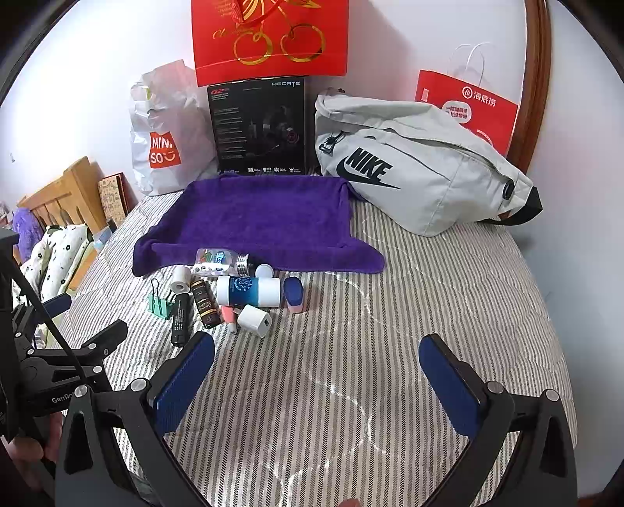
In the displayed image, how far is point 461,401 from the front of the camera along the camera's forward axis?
2.52 inches

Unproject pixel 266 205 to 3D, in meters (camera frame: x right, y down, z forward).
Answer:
(-0.095, -0.111, 0.431)

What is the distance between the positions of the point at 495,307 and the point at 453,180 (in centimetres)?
19.8

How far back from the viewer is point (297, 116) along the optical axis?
41.4 cm

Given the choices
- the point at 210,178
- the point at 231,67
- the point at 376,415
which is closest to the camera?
the point at 376,415

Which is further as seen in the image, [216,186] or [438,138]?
[216,186]

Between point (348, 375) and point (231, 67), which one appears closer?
point (348, 375)

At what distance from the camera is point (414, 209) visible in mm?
354

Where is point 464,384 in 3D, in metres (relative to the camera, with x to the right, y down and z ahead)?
(0.052, 0.042, 0.065)

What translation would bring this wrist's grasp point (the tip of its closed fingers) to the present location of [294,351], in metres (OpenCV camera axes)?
(-0.027, 0.059, 0.122)

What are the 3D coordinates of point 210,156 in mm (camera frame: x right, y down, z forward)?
(-251, -254, 483)

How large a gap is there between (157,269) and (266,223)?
8.01 inches

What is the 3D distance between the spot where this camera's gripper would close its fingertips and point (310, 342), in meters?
0.140

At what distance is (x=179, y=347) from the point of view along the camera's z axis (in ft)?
0.797

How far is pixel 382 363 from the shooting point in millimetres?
241

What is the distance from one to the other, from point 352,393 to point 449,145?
34.7cm

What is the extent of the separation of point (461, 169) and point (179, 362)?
370 mm

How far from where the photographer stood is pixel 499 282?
315 millimetres

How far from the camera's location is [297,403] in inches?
8.32

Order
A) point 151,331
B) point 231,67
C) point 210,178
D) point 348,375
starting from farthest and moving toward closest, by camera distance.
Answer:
point 210,178 > point 231,67 > point 151,331 > point 348,375

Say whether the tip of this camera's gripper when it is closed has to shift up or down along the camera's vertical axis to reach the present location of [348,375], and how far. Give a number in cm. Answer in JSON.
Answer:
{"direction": "down", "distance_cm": 8.0}

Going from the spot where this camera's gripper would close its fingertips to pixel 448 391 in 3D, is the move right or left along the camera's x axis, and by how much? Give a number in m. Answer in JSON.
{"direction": "right", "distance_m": 0.050}

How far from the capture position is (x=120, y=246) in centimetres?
37.4

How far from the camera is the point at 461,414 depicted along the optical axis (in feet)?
0.204

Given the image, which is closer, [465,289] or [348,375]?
[348,375]

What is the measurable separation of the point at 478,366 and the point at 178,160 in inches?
25.12

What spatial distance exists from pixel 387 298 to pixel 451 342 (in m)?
0.103
